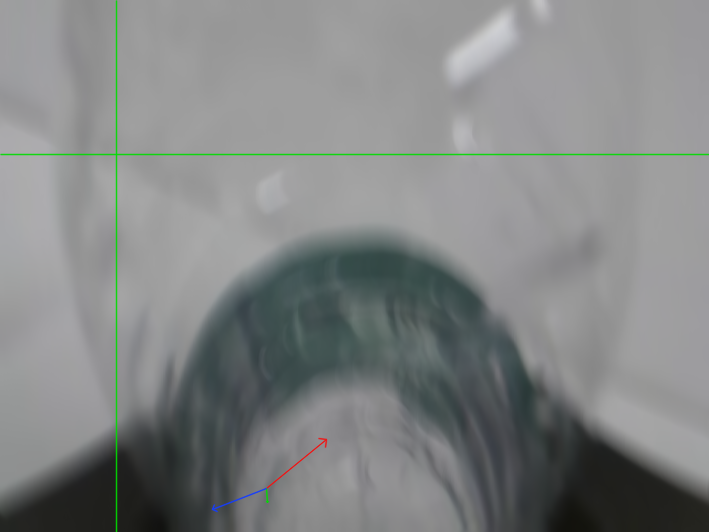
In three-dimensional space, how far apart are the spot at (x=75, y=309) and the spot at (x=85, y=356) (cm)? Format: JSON {"result_cm": 4.3}
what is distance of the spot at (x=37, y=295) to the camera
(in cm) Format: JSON {"result_cm": 36.4}
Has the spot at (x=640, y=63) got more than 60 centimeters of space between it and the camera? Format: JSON {"result": false}
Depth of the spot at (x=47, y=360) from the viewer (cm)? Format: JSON {"result_cm": 32.7}
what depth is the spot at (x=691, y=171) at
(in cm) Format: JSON {"result_cm": 38.2}
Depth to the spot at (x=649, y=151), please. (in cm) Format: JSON {"result_cm": 38.6}
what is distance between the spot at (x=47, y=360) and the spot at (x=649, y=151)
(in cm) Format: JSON {"result_cm": 41.7}
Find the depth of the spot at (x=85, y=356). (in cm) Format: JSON {"result_cm": 33.6}
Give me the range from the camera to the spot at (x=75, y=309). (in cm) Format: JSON {"result_cm": 36.4}
